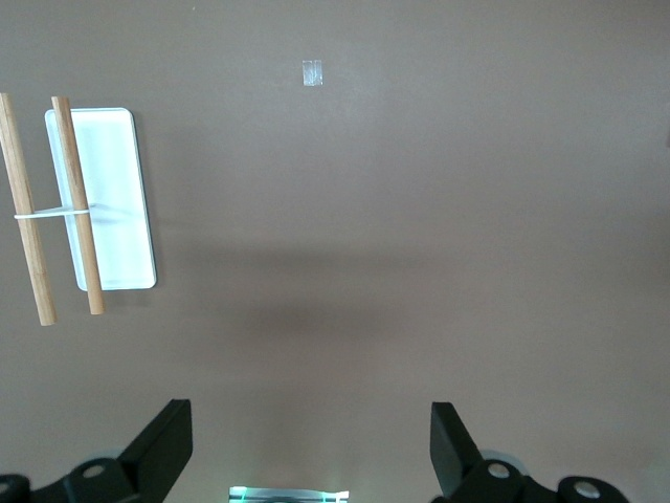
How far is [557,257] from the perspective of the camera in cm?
58.2

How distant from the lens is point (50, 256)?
0.554 meters

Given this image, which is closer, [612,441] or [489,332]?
[489,332]

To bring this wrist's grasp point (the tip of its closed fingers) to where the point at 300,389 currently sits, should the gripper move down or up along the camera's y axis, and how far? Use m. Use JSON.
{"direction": "down", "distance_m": 0.140}

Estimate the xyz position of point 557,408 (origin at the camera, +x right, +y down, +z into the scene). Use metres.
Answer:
(0.349, 0.242, 0.641)

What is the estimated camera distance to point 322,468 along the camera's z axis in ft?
2.135

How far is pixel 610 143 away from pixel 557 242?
14.9cm

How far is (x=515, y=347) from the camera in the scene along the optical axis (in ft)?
2.014

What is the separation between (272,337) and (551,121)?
1.600 feet

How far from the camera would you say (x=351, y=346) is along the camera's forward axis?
602mm

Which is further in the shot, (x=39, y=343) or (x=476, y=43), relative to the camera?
(x=39, y=343)

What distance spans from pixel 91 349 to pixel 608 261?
2.513ft

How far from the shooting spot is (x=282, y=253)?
0.566 metres

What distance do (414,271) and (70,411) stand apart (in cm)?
55.7

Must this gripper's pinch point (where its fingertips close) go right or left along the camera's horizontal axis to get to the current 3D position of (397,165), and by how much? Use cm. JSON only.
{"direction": "right", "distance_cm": 8.9}

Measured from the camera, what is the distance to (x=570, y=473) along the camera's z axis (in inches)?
26.41

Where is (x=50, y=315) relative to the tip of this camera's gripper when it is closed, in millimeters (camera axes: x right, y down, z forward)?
(-302, 3, 272)

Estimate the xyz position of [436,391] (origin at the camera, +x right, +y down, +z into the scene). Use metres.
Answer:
(0.151, 0.209, 0.626)

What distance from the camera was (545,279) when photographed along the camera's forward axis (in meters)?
0.590

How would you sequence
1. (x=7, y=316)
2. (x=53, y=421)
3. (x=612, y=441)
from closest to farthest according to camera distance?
1. (x=7, y=316)
2. (x=53, y=421)
3. (x=612, y=441)

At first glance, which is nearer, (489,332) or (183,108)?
(183,108)

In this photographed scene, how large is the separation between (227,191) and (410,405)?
16.56 inches

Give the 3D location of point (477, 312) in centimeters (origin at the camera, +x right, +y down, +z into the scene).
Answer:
(20.6, 8.4, 59.8)

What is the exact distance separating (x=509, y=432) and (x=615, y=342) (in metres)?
0.215

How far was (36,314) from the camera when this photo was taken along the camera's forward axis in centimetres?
57.2

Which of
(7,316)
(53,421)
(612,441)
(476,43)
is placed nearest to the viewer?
(476,43)

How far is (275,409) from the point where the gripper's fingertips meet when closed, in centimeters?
49.7
